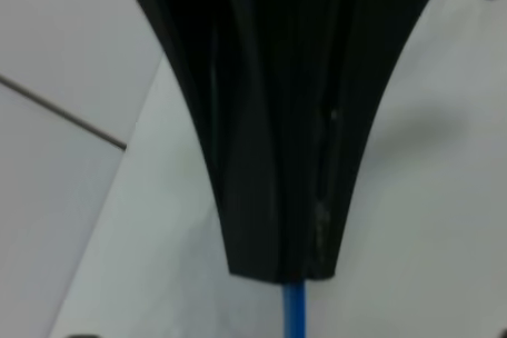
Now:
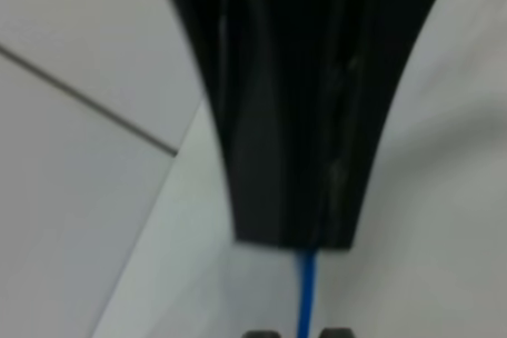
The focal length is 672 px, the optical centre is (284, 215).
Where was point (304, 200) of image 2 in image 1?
[294, 238]
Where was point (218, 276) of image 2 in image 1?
[180, 271]
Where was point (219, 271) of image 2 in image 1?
[180, 267]
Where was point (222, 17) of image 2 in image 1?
[211, 71]
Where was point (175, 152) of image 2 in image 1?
[124, 146]
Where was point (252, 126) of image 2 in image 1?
[245, 172]
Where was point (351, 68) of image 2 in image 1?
[332, 122]
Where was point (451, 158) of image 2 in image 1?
[401, 157]
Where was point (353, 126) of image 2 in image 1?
[334, 171]
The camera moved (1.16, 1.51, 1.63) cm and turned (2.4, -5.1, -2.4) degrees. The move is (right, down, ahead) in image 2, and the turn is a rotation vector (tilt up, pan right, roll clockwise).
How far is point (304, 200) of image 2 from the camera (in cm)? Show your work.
Same point in image 1: (294, 238)
Lens distortion: small
With the camera's turn undone = (294, 238) rotated by (-2.4, 5.1, 2.4) degrees = (353, 268)
Disparity in y = 268 − 200 = 68 px
Pixels from centre = 268 − 215 = 53 px
Depth = (focal length × move down − pixels from centre × move ahead) ÷ disparity = (672 × 1.51 − 53 × 1.63) ÷ 68 = (1014.72 − 86.39) ÷ 68 = 928.33 ÷ 68 = 13.7 cm
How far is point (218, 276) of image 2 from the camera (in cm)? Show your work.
Same point in image 1: (180, 271)
Lens distortion: small
With the camera's turn undone = (180, 271) rotated by (-2.4, 5.1, 2.4) degrees = (237, 296)
Disparity in y = 296 − 276 = 20 px
Pixels from centre = 296 − 215 = 81 px
Depth = (focal length × move down − pixels from centre × move ahead) ÷ disparity = (672 × 1.51 − 81 × 1.63) ÷ 20 = (1014.72 − 132.03) ÷ 20 = 882.69 ÷ 20 = 44.1 cm
